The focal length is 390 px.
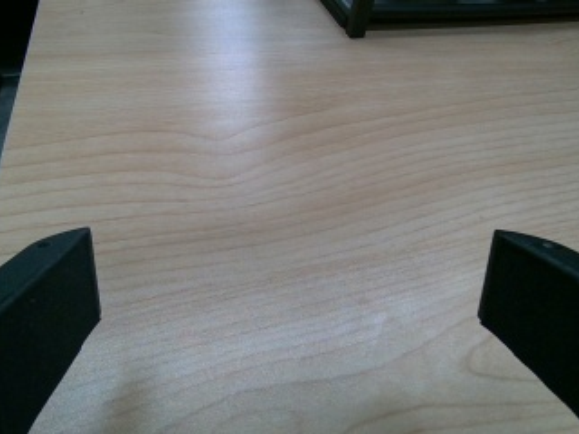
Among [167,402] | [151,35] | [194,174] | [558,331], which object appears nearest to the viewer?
[558,331]

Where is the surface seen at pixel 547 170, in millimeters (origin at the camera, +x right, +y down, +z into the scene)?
(116, -21, 189)

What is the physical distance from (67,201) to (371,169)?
12.5cm

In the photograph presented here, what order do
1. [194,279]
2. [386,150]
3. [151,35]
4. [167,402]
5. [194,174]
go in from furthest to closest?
[151,35] > [386,150] > [194,174] > [194,279] > [167,402]

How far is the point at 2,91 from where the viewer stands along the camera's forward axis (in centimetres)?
111.3

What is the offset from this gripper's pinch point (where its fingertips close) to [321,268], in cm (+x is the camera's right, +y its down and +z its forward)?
(1.2, 1.1, 2.5)

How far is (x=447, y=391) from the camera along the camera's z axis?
4.59 inches

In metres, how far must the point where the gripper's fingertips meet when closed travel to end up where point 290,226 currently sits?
0.035

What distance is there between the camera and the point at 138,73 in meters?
0.202

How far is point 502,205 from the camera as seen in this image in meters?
0.170

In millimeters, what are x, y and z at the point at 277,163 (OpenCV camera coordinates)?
(-5, -23, 169)

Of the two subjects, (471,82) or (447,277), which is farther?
(471,82)

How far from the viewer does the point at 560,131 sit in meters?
0.211

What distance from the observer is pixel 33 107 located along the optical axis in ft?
0.571

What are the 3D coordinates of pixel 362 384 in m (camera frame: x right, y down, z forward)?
(0.021, 0.048, 0.114)

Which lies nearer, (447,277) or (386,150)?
(447,277)

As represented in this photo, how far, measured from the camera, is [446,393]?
11.6 cm

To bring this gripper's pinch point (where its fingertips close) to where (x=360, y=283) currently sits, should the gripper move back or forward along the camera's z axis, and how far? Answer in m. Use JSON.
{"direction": "forward", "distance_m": 0.023}

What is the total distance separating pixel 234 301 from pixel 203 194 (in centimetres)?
4.8

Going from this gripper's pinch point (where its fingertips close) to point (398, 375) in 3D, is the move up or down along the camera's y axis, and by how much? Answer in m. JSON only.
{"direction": "down", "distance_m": 0.040}

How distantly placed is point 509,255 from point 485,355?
0.176 ft

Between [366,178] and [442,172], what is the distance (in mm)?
35

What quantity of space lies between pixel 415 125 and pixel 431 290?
3.68 inches

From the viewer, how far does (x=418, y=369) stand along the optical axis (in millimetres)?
120

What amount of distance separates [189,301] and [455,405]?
0.083m

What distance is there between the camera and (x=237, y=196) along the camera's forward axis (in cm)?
15.4

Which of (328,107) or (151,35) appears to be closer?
(328,107)
